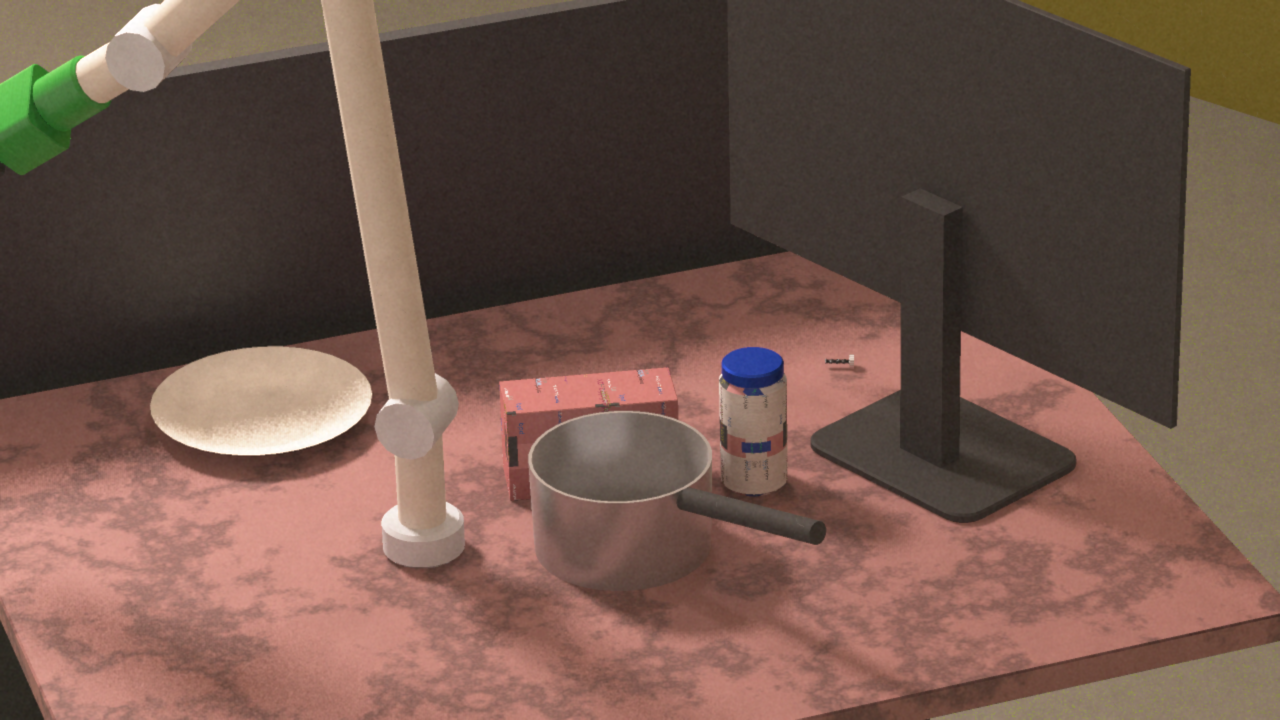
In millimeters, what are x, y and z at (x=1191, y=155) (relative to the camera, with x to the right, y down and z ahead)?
(830, -308, 6753)

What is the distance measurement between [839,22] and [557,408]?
44.8 cm

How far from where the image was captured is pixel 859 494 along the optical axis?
13.961 feet

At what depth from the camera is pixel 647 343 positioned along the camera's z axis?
178.24 inches

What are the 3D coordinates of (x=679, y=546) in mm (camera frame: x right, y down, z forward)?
(36, 171, 4111)

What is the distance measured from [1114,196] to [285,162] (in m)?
0.914

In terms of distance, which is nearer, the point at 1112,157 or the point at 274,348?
the point at 1112,157

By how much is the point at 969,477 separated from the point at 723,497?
0.314 meters

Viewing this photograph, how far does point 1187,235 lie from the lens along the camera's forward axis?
21.404 feet

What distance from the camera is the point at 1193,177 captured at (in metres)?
6.688

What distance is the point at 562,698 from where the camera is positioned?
3.958m

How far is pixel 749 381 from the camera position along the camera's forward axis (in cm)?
419.3

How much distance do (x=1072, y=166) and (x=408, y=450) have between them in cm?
65.6

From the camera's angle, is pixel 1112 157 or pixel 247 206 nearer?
pixel 1112 157

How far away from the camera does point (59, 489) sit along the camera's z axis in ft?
14.104

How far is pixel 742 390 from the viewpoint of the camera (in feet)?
13.780

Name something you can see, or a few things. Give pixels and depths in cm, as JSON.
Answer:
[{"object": "pot", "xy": [634, 502], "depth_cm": 406.6}, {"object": "monitor", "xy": [970, 214], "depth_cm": 415.7}]

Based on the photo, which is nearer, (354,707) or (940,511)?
(354,707)
